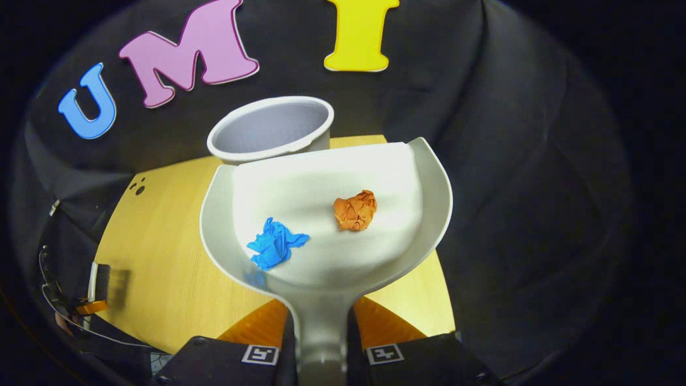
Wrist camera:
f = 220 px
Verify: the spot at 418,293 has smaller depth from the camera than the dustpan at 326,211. no
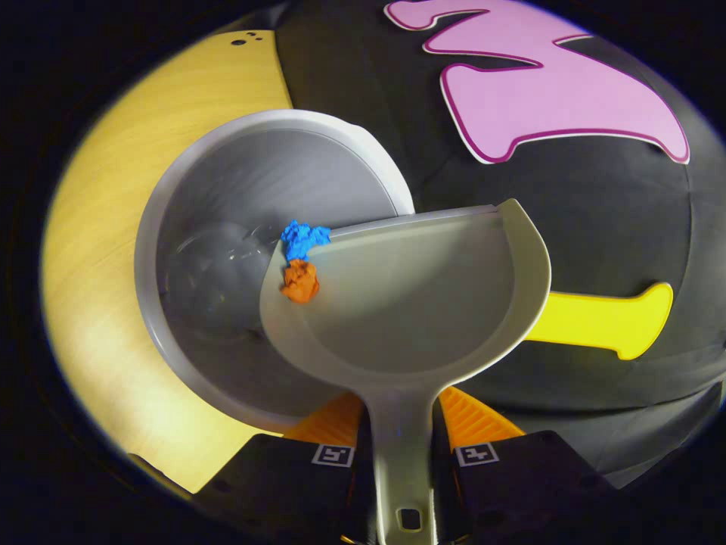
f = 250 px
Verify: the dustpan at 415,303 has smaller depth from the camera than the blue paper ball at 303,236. yes
